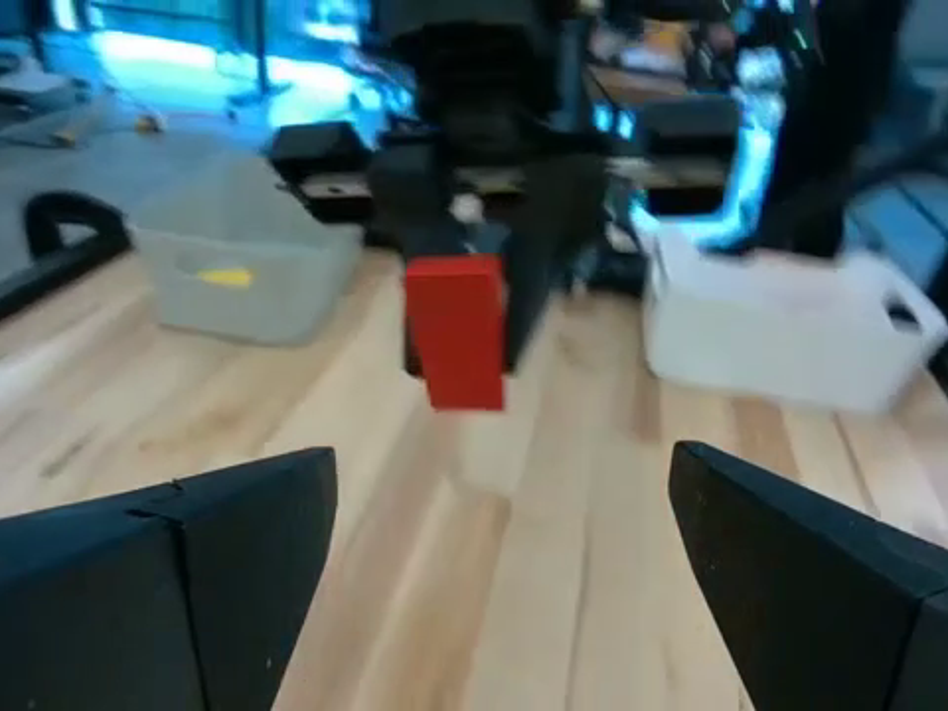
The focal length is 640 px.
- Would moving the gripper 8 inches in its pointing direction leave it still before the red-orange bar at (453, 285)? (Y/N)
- N
